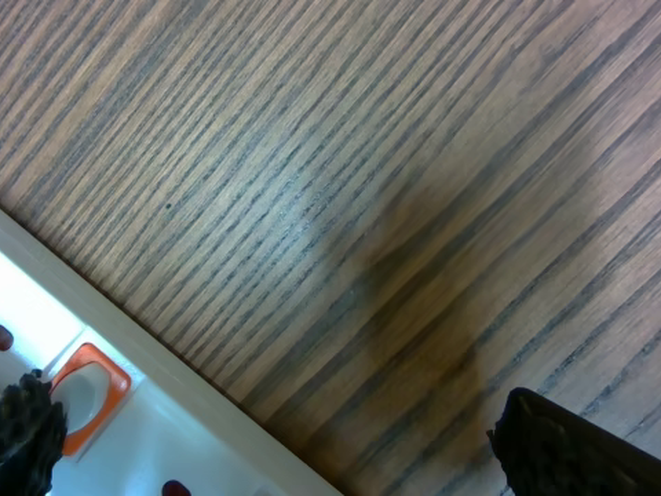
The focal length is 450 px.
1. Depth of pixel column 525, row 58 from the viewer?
4.3 in.
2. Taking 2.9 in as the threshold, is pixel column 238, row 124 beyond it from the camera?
Yep.
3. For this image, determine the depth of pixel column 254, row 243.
4.5 in.
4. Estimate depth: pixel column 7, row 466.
2.8 in.
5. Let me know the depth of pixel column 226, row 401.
4.5 in.
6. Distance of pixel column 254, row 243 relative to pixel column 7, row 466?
2.7 in.
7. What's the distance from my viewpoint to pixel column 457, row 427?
4.4 in.
